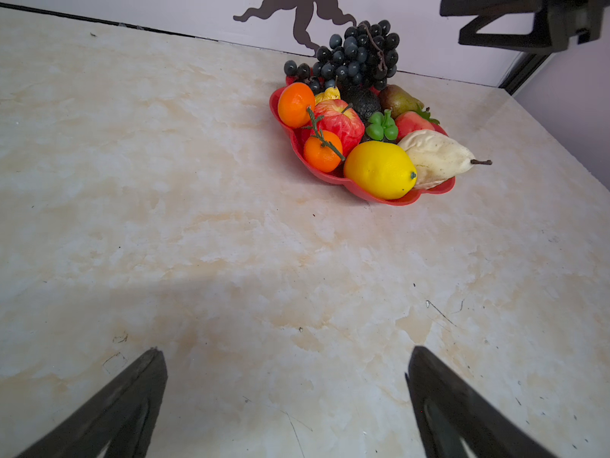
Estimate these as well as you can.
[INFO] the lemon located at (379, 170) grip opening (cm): 7
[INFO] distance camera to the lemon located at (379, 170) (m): 0.26
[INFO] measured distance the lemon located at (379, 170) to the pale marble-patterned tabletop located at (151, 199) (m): 0.23
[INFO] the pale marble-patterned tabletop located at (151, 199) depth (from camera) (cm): 26
